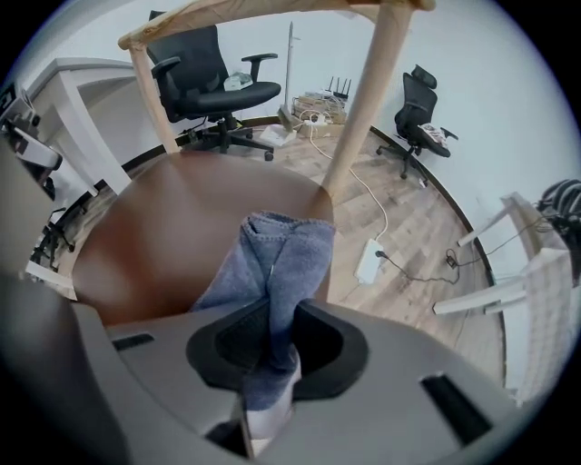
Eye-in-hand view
What's the camera depth reading for the spot at (215, 260) (centimetres)? Roughly is fine. Number only.
=> 14
Please report the distance between the lens and the spot at (363, 243). Answer in centimetres. Roughly is fine. Number only.
=> 64
Would you say the spot at (171, 236) or the spot at (366, 133) is farther from the camera?
=> spot at (171, 236)
Estimate the camera's range to the spot at (205, 127). Answer in centimetres. Roughly is fine. Number only.
=> 93
distance from camera to the spot at (236, 210) (centimetres)? Roughly is fine. Number only.
=> 16
Find the depth of the spot at (370, 181). Answer in centimetres. Roughly is fine. Number only.
=> 91
How long would a straight line from the spot at (370, 181) to the spot at (171, 236) be (centimetres)? Roughly is fine. Number only.
=> 118
